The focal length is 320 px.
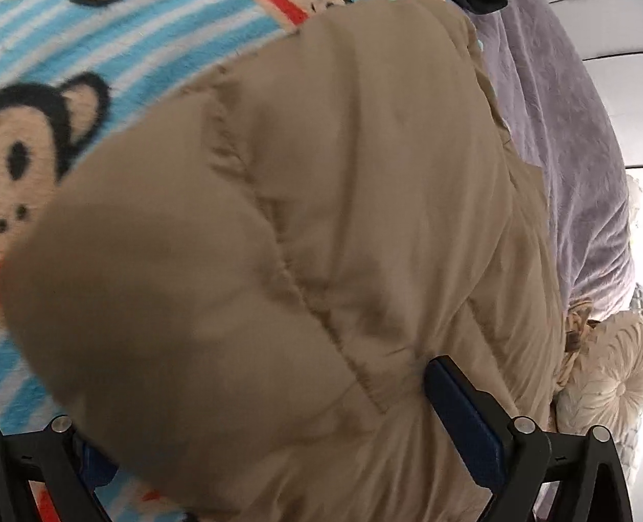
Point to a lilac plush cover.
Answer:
[567, 162]

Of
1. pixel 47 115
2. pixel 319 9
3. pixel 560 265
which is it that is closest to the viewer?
pixel 47 115

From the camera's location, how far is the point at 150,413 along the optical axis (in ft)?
0.22

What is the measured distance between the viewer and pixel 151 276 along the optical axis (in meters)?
0.07

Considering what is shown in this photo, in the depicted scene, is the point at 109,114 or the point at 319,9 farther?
the point at 319,9

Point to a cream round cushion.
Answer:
(612, 386)

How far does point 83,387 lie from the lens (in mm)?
59

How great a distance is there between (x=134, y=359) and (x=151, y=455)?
0.03 meters

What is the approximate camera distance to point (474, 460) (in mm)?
73

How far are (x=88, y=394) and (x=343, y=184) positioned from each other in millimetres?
93

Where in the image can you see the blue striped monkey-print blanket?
[9,86]

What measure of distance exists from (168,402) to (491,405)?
0.307 feet

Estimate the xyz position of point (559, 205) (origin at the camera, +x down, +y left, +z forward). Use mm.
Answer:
(-122, -533, 544)

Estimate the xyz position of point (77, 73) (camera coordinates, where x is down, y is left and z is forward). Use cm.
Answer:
(-5.8, 7.1, 6.1)

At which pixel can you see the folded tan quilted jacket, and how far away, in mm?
[301,265], 89 mm

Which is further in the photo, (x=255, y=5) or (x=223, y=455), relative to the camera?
(x=255, y=5)

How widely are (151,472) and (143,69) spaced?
0.411 ft

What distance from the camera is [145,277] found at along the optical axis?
6.4cm

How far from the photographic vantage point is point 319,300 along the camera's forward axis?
0.304 feet

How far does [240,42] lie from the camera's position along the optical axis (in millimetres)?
94

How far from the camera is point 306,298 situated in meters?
0.09
